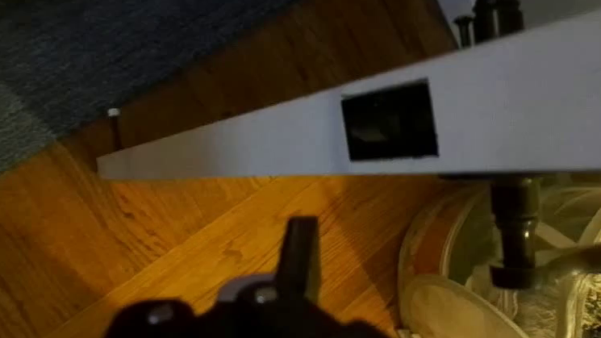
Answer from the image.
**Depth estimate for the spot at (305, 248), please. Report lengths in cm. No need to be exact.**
roughly 14 cm

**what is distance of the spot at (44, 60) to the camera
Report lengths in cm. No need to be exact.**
roughly 102 cm

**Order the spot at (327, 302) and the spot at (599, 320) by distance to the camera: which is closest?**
the spot at (599, 320)

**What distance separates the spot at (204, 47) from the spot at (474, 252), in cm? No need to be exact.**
roughly 63 cm

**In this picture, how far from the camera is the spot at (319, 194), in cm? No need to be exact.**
roughly 122 cm

